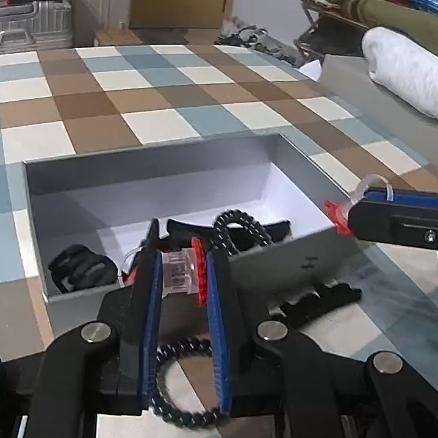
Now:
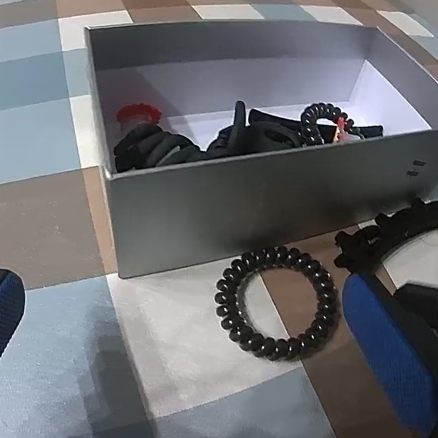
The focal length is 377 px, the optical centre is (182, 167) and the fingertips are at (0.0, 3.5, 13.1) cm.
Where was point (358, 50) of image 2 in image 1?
[265, 156]
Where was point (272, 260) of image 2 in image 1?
[187, 349]
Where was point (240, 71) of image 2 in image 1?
[159, 186]
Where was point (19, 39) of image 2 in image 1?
out of view
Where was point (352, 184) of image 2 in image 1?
[253, 282]
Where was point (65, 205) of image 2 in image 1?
[13, 308]
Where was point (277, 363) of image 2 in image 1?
[196, 432]
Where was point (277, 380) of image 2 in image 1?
out of view
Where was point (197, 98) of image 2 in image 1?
[122, 212]
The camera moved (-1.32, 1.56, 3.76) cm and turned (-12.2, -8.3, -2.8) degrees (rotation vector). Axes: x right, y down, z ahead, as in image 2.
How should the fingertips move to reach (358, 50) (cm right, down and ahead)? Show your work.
Same point in image 1: (265, 156)
Lens distortion: too large to triangulate
Depth: about 21.9 cm
Right of the camera: about 11.6 cm
Down from the camera: about -7.7 cm
From the fingertips = (right, down, depth) - fingertips = (11.6, -7.7, 21.9) - (0.0, 3.5, 13.1) = (11.6, -11.2, 8.8) cm
If I closed now, would that point be between the fingertips? no
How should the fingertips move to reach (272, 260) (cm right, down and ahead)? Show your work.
Same point in image 1: (187, 349)
Lens distortion: too large to triangulate
Depth: about 15.6 cm
Right of the camera: about 3.9 cm
Down from the camera: about 4.0 cm
From the fingertips = (right, down, depth) - fingertips = (3.9, 4.0, 15.6) - (0.0, 3.5, 13.1) = (3.9, 0.5, 2.5) cm
If I closed now, would that point be between the fingertips? no
